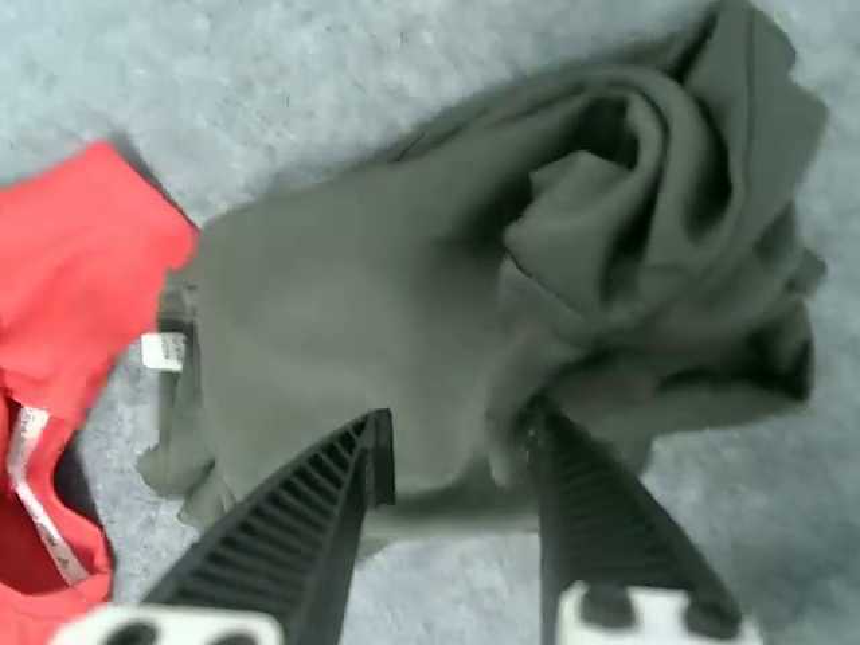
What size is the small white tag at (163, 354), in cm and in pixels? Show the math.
Actual size ≈ 1.7 cm
Endpoints: (163, 332), (163, 371)
Size in pixels = 371 − 332 = 39 px
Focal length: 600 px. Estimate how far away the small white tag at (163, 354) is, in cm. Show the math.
Depth = focal length × actual size / size in pixels = 600 × 1.7 / 39 = 26.2 cm
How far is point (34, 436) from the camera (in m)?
0.258
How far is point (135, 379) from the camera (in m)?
0.265
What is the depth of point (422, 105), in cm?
23.5
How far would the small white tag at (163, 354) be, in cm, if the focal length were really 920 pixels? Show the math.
Depth = focal length × actual size / size in pixels = 920 × 1.7 / 39 = 40.1 cm
